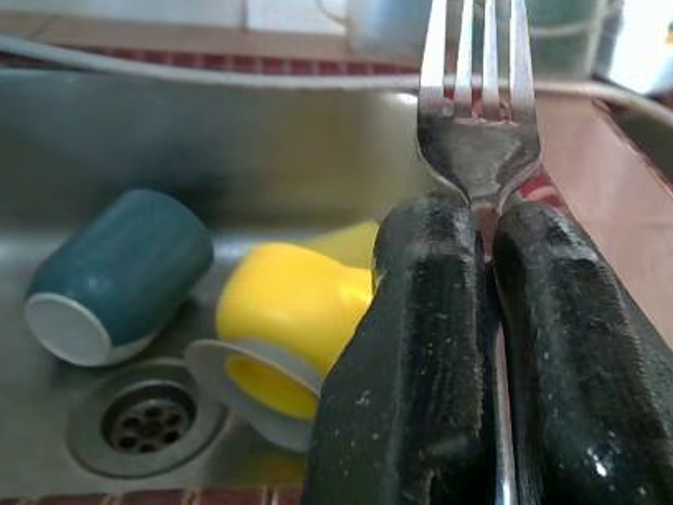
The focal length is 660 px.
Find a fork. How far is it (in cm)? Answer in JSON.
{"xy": [482, 147], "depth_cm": 12.6}
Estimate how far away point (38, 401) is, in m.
0.374
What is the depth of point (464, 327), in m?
0.067
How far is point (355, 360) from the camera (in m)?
0.067
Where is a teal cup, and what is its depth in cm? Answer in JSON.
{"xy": [111, 287], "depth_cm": 37.4}
